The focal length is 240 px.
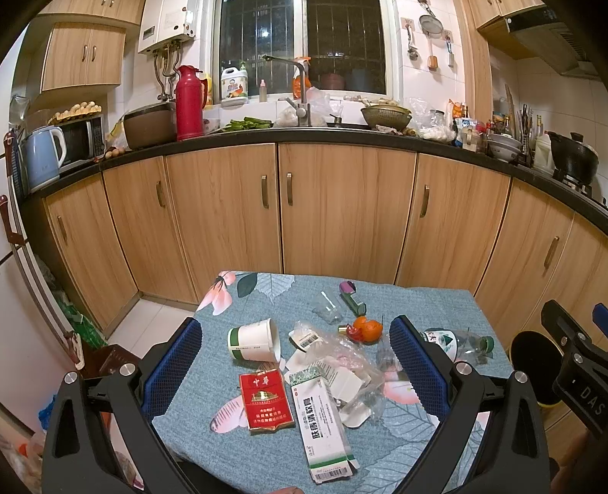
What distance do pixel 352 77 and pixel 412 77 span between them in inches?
13.31

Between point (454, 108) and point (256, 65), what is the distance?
3.633ft

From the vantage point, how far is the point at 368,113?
895mm

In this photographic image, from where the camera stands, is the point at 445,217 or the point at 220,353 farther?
the point at 445,217

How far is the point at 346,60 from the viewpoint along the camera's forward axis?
0.994m

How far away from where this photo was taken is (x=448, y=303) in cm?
45.0

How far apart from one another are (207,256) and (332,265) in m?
0.489

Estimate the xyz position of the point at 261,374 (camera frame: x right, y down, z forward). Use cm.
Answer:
(-6.4, 19.3, 31.6)

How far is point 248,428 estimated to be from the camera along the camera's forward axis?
23.2cm

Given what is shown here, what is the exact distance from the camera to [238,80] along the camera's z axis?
0.996 metres

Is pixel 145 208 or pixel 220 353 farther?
pixel 145 208

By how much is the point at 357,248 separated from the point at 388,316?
1.268ft

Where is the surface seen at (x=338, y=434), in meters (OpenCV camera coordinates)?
(0.043, 0.223, 0.212)

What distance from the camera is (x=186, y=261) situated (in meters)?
0.909

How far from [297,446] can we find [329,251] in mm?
646

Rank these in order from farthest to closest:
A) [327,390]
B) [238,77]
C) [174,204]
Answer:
[238,77] > [174,204] > [327,390]

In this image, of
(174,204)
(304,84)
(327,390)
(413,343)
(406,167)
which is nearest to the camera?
(413,343)

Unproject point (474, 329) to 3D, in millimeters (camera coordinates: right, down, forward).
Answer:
(362, 169, 380)

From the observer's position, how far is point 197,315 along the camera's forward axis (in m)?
0.437

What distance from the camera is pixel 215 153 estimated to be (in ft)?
2.223

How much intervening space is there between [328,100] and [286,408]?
3.735ft

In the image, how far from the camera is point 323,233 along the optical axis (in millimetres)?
784

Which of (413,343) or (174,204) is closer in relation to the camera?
(413,343)
